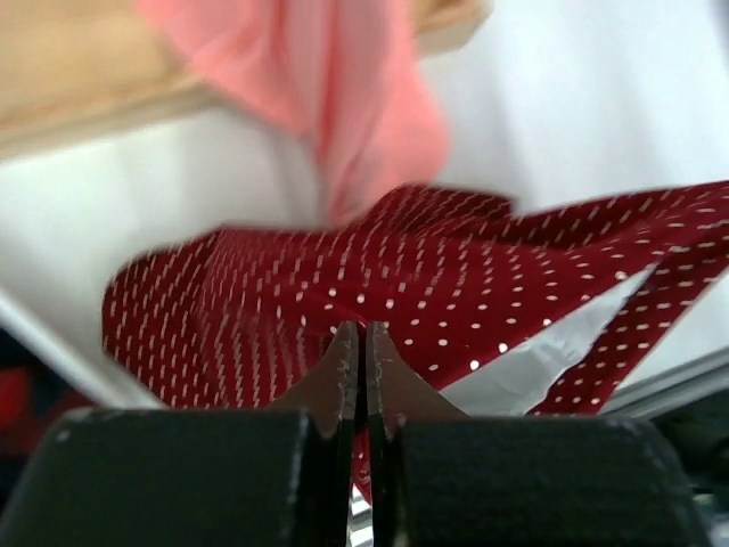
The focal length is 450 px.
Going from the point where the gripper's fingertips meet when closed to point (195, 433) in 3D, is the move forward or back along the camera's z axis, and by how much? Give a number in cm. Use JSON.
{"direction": "back", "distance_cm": 11.5}

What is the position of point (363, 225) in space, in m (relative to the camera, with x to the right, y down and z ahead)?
(-0.002, -0.043, 0.385)

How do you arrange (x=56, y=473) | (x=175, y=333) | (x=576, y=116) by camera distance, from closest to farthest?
(x=56, y=473)
(x=175, y=333)
(x=576, y=116)

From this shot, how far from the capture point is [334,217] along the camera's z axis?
0.38 m

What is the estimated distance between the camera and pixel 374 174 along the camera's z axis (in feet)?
1.23

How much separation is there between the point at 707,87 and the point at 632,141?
0.14 meters

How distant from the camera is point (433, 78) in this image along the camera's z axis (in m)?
0.45

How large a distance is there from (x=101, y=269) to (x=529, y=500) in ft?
1.37

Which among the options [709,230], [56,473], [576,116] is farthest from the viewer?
[576,116]

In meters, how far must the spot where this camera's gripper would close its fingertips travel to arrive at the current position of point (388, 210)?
0.26

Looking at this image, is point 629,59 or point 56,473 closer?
point 56,473

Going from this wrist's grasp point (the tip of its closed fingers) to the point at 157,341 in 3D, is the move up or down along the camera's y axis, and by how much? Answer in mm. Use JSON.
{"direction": "down", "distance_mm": 35}

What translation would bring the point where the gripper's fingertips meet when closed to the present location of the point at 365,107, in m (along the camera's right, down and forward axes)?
(0.001, -0.122, 0.129)

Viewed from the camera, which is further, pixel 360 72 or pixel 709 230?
pixel 360 72

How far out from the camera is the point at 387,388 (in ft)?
0.29

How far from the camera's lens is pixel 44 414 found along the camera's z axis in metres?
0.28

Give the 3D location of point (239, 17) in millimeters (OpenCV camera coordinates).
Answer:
(-109, -221, 382)

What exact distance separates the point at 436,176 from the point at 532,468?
0.42m

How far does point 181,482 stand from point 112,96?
39.1cm

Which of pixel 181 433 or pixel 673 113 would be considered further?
pixel 673 113

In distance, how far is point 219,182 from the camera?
0.40 meters

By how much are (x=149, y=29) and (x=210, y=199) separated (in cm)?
15.9

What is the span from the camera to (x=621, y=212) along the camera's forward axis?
0.23 m

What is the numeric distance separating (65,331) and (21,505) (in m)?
0.40

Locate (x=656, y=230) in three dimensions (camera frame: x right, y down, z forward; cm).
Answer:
(13.1, -2.0, 19.8)

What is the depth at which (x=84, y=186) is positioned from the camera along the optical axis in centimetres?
37.8

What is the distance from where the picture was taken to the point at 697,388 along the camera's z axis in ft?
1.57
